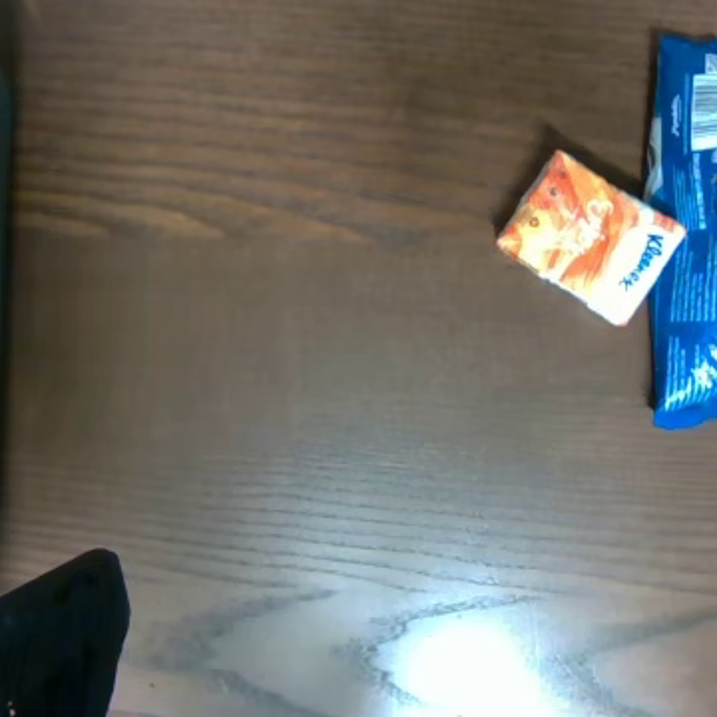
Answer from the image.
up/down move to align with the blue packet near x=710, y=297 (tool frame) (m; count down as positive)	0.033
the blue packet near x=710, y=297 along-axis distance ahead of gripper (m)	0.209
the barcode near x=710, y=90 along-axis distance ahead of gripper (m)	0.250
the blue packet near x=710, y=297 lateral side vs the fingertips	right
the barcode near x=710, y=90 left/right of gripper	right
